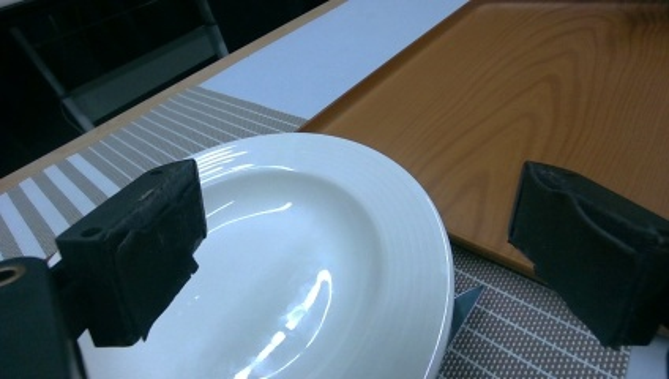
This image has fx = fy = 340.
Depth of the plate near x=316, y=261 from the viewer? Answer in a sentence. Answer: It's about 0.19 m away.
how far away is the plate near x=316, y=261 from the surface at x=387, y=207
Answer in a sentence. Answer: I get 0.05 m.
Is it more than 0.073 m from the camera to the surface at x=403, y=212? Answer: Yes.
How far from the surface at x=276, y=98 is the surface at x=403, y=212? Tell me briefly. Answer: Around 0.24 m, point to point.
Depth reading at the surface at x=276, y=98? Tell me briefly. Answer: 0.36 m or so.
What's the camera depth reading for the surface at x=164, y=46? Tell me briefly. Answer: Approximately 1.72 m.
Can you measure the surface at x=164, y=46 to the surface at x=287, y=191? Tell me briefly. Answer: About 1.86 m.
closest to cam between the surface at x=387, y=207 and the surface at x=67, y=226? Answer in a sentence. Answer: The surface at x=387, y=207 is closer to the camera.
